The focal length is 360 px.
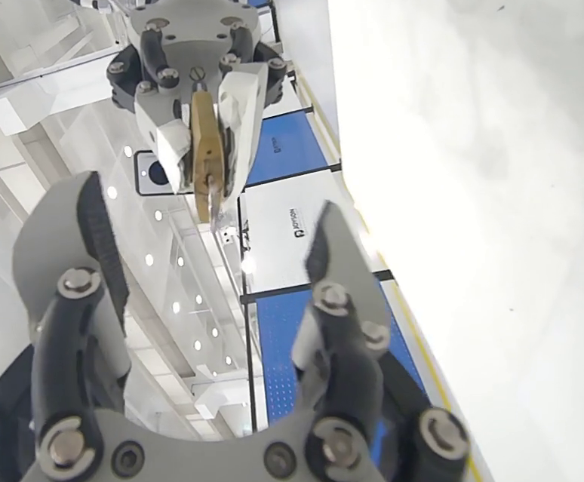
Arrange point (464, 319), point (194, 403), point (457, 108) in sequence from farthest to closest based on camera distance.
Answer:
1. point (194, 403)
2. point (464, 319)
3. point (457, 108)

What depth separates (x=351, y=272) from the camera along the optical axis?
11.2cm

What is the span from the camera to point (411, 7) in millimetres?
340

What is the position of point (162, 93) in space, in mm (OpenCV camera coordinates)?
(-56, -66, 148)

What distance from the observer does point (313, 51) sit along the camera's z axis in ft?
12.753

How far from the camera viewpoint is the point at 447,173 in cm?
36.2

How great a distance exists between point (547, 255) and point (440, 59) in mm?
177

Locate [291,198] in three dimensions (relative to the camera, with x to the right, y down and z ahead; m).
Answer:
(-0.005, -0.419, 3.584)

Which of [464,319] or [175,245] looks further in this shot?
[175,245]

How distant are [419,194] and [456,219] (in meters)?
0.081

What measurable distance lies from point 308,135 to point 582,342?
4258 mm

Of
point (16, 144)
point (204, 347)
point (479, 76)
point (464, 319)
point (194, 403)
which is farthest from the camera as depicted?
point (204, 347)

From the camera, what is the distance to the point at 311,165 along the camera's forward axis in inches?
153.62

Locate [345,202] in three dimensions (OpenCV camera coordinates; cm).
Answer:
(48.4, -35.4, 344.1)

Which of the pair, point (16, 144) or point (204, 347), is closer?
point (16, 144)

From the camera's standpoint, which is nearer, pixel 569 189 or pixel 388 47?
pixel 569 189

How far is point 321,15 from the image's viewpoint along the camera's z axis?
3230mm

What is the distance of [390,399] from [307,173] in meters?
3.812

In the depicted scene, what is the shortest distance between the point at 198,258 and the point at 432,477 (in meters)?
5.808

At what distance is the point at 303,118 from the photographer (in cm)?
456.4

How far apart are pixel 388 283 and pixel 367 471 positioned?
2901 millimetres

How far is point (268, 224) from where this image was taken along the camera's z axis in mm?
3392

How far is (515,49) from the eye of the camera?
23.2 cm
